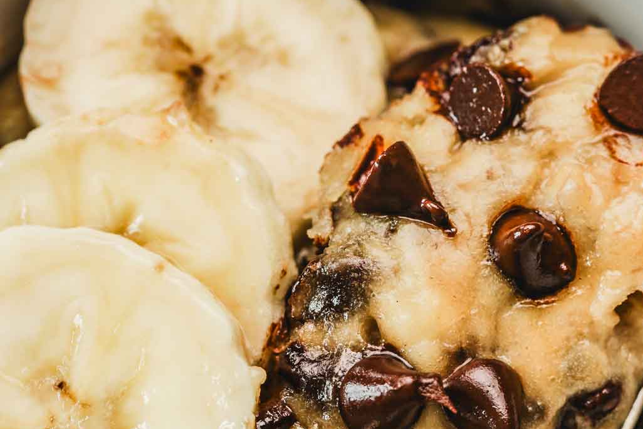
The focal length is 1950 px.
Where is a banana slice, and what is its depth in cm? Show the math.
Location: (210, 43)
Edges: (31, 2), (382, 84)
Span in pixels = sqrt((382 - 31)**2 + (84 - 2)**2) = 360 px
Physical span ~ 3.6 cm
Depth = focal length * physical span / span in pixels = 1950 * 3.6 / 360 = 19.5 cm
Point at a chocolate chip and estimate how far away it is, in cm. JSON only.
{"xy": [386, 396], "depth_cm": 16.5}
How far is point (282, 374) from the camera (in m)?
0.174
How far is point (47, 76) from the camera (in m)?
0.194
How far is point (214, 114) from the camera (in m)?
0.194
